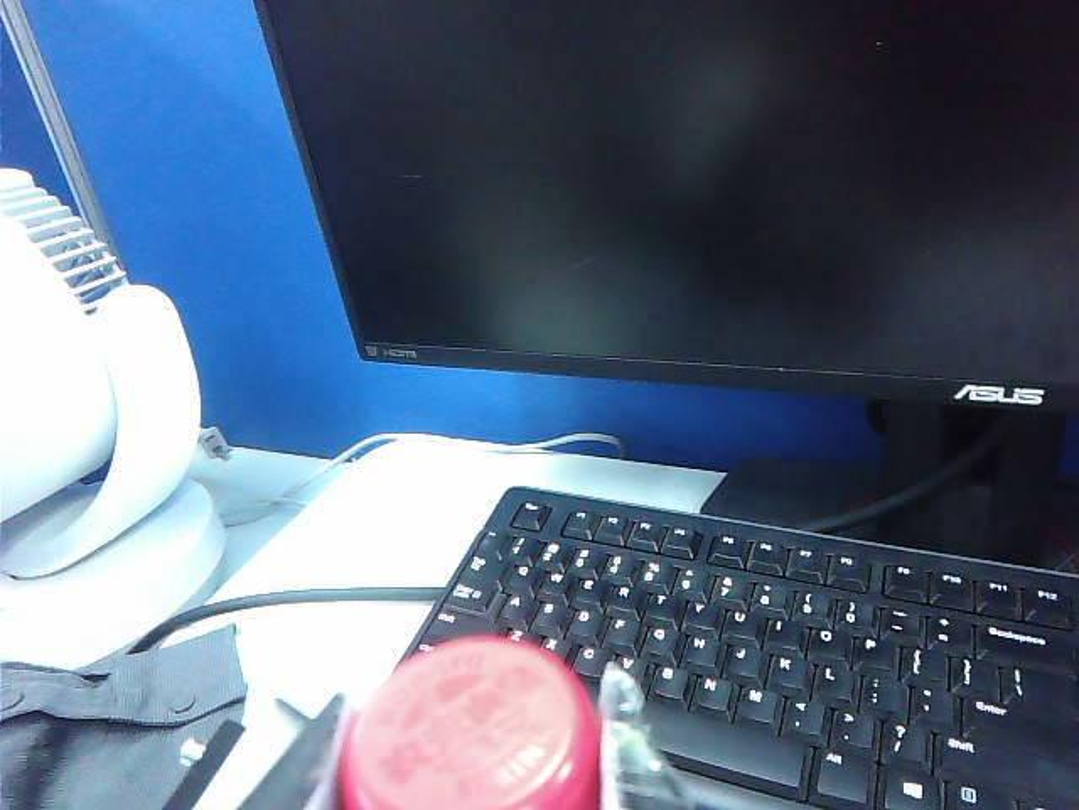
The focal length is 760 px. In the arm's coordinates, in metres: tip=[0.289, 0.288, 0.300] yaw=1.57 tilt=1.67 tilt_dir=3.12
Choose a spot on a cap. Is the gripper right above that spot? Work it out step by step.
Cap: at (469, 723)
Going straight down, the gripper lands at: (478, 704)
Offset right in the image ≈ -0.001 m
Offset up in the image ≈ -0.002 m
Image right, in the arm's axes = (cos(yaw), sin(yaw)) = (cos(1.57), sin(1.57)) = (0.001, 1.000)
Image up, in the arm's axes = (-sin(yaw), cos(yaw)) = (-1.000, 0.001)
Move = offset right * image right + offset up * image up = -0.001 * (0.001, 1.000) + (-0.002) * (-1.000, 0.001) = (0.002, -0.001) m
Goal = tip + move = (0.289, 0.288) + (0.002, -0.001) = (0.291, 0.287) m
Length of the move = sqrt(0.002^2 + (-0.001)^2) = 0.002 m
Lined up (within 0.02 m)? 0.002 < 0.02, so yes
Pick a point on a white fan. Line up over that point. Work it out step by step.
White fan: at (86, 424)
Going straight down, the gripper lands at: (478, 704)
Offset right in the image ≈ -0.288 m
Offset up in the image ≈ 0.330 m
Image right, in the arm's axes = (cos(yaw), sin(yaw)) = (cos(1.57), sin(1.57)) = (0.001, 1.000)
Image up, in the arm's axes = (-sin(yaw), cos(yaw)) = (-1.000, 0.001)
Move = offset right * image right + offset up * image up = -0.288 * (0.001, 1.000) + 0.330 * (-1.000, 0.001) = (-0.330, -0.288) m
Goal = tip + move = (0.289, 0.288) + (-0.330, -0.288) = (-0.041, 0.000) m
Length of the move = sqrt((-0.330)^2 + (-0.288)^2) = 0.438 m
Lined up already (within 0.02 m)? 0.438 >= 0.02, so no
